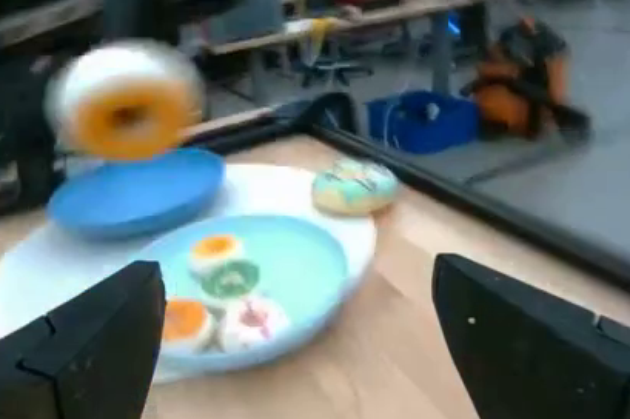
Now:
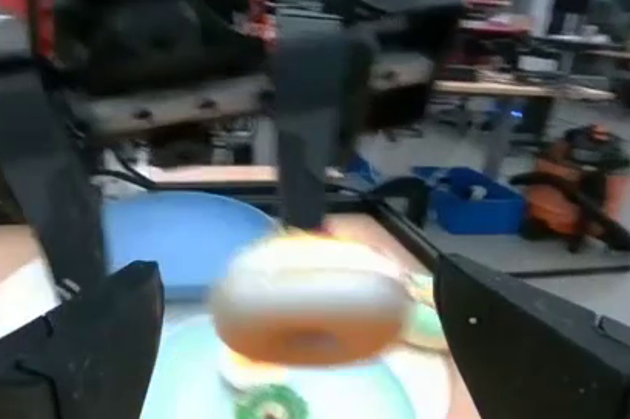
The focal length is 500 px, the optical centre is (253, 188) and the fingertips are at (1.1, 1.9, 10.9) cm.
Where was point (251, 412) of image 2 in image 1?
[214, 282]
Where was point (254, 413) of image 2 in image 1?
[217, 282]
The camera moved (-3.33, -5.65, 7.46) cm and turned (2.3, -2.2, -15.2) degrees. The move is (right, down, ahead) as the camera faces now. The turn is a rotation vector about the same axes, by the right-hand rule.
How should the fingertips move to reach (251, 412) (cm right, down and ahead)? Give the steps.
Same point in image 1: (214, 282)
Lens distortion: small
Corrected for the turn = (214, 282) rotated by (-2.3, 2.2, 15.2) degrees = (207, 291)
Parallax in y = 291 - 412 = -121 px
Pixels from centre = 291 - 188 = 103 px
Depth = (focal length · move down - pixels from centre · move ahead) / parallax = (500 · (-5.65) - 103 · 7.46) / (-121) = (-2825 - 768.38) / (-121) = -3593.38 / (-121) = 29.7 cm
Right of the camera = (x - centre x) · depth / focal length = (251 - 253) · 29.7 / 500 = -0.1 cm
Down from the camera = (y - centre y) · depth / focal length = (412 - 188) · 29.7 / 500 = 13.3 cm
Offset = (right, down, depth) - fingertips = (-0.1, 13.3, 29.7) - (1.1, 1.9, 10.9) = (-1.2, 11.4, 18.8) cm
Between the fingers? no
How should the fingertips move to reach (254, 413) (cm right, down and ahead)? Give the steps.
Same point in image 1: (217, 282)
Lens distortion: small
Corrected for the turn = (217, 282) rotated by (-2.3, 2.2, 15.2) degrees = (210, 292)
Parallax in y = 292 - 413 = -121 px
Pixels from centre = 292 - 188 = 104 px
Depth = (focal length · move down - pixels from centre · move ahead) / parallax = (500 · (-5.65) - 104 · 7.46) / (-121) = (-2825 - 775.84) / (-121) = -3600.84 / (-121) = 29.8 cm
Right of the camera = (x - centre x) · depth / focal length = (254 - 253) · 29.8 / 500 = 0.1 cm
Down from the camera = (y - centre y) · depth / focal length = (413 - 188) · 29.8 / 500 = 13.4 cm
Offset = (right, down, depth) - fingertips = (0.1, 13.4, 29.8) - (1.1, 1.9, 10.9) = (-1.0, 11.5, 18.9) cm
Between the fingers? no
